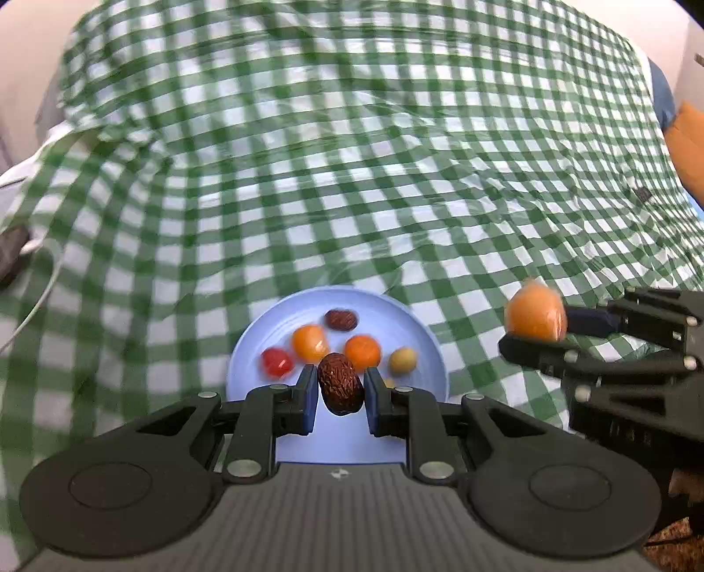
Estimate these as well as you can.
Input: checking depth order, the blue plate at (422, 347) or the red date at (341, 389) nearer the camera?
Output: the red date
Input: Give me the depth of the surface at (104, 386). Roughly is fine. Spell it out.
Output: twenty-three centimetres
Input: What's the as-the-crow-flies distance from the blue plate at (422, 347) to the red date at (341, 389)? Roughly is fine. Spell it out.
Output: nineteen centimetres
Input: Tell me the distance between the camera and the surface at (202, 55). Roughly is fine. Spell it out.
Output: forty-two centimetres
